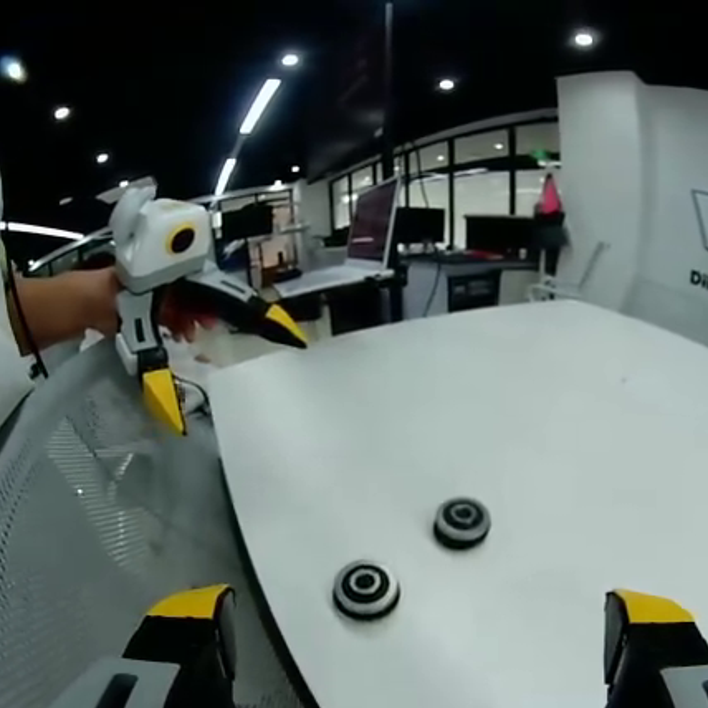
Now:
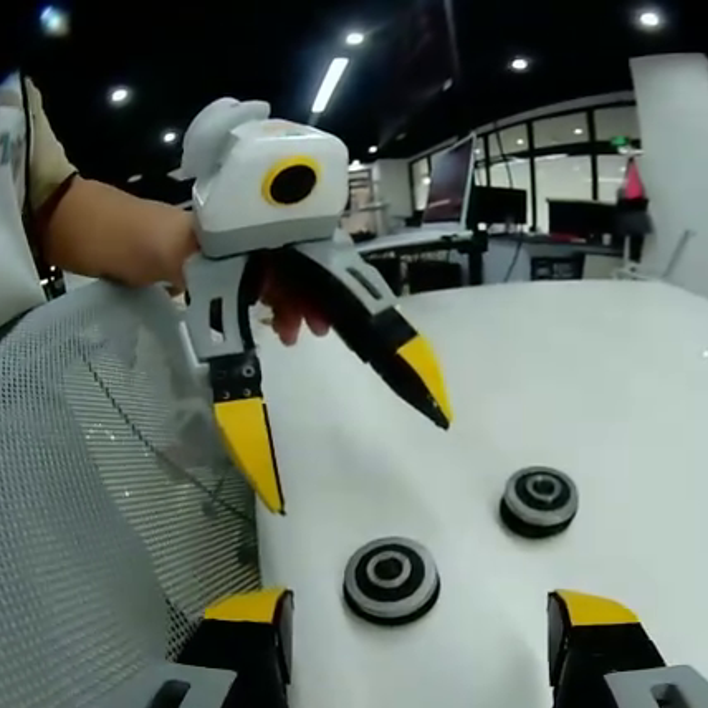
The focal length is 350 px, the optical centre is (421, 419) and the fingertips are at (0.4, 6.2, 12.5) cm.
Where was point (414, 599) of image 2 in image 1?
[384, 600]
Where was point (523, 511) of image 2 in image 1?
[450, 531]
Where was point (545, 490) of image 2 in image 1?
[464, 515]
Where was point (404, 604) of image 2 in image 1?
[378, 604]
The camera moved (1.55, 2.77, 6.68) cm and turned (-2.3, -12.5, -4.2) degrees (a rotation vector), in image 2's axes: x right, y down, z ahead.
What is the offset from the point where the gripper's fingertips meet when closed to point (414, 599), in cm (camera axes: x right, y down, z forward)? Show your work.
Match in image 1: (384, 600)
Lens distortion: too large to triangulate
Depth by eye ≈ 13.2 cm
Right of the camera ≈ -0.3 cm
Down from the camera ≈ 7.5 cm
From the fingertips = (right, down, depth) − fingertips = (-0.3, 7.5, 13.2) − (0.4, 6.2, 12.5) = (-0.7, 1.3, 0.7) cm
Between the fingers? maybe
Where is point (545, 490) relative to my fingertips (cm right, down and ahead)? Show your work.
Match in image 1: (464, 515)
Lens distortion: small
Without the rotation = (464, 515) rotated by (2.3, 12.5, 4.2) degrees = (537, 510)
Shift in y = 510 − 490 = 20 px
Pixels from centre = 510 − 419 = 91 px
Depth = (focal length × move down − pixels from centre × move ahead) / shift = (350 × 2.77 − 91 × 6.68) / 20 = (969.5 − 607.88) / 20 = 361.62 / 20 = 18.1 cm
Right of the camera ≈ 6.8 cm
Down from the camera ≈ 3.9 cm
From the fingertips = (right, down, depth) − fingertips = (6.8, 3.9, 18.1) − (0.4, 6.2, 12.5) = (6.4, -2.3, 5.6) cm
Between the fingers? no
